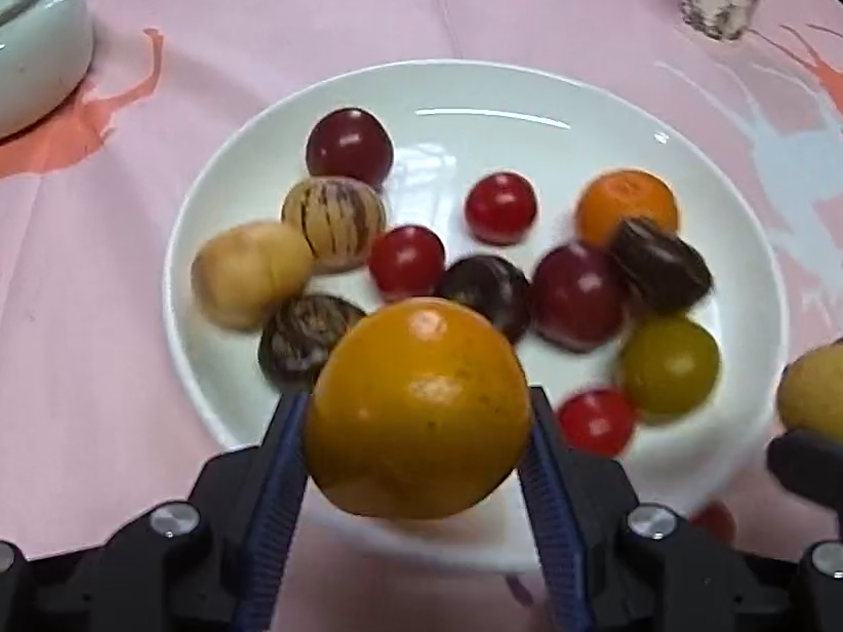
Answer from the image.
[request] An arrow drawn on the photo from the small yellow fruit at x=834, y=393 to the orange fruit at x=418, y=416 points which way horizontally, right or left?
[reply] left
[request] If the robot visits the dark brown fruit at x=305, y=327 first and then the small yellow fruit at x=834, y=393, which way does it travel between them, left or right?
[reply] right
